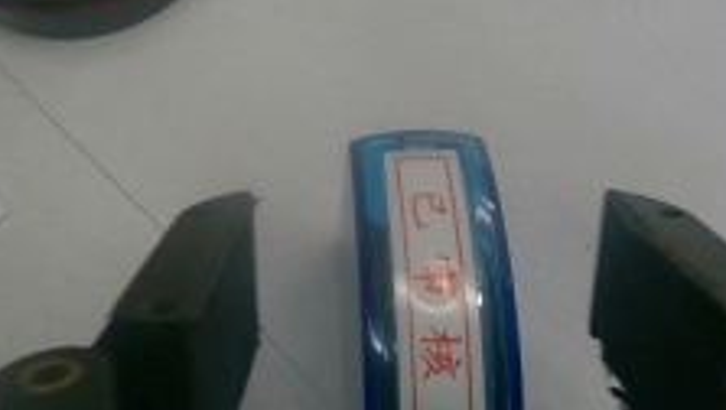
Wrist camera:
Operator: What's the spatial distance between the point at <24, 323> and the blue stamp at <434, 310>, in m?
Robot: 0.097
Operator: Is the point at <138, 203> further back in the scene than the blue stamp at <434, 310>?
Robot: Yes
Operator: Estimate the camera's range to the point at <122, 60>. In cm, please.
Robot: 16.4
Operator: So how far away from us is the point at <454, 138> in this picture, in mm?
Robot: 98
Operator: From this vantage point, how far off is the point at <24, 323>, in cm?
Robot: 14.3
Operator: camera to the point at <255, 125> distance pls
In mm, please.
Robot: 159
